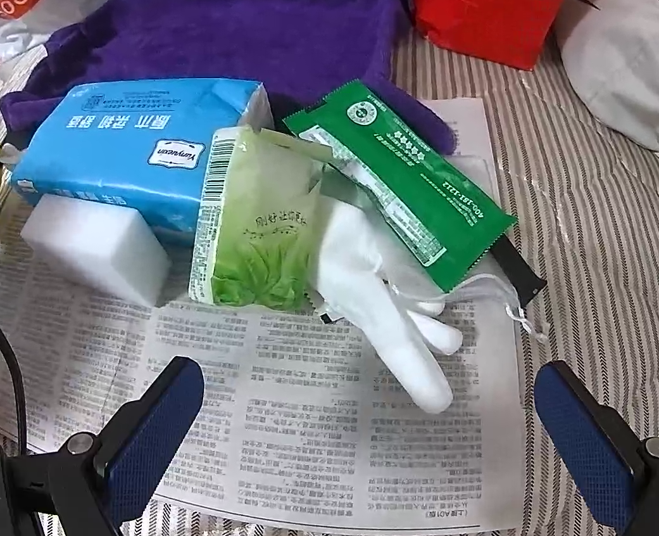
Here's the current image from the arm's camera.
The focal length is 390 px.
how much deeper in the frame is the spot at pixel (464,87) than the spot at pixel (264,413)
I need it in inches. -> 3.8 inches
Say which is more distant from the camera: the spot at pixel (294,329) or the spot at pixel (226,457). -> the spot at pixel (294,329)
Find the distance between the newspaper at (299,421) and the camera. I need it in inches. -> 6.6 inches
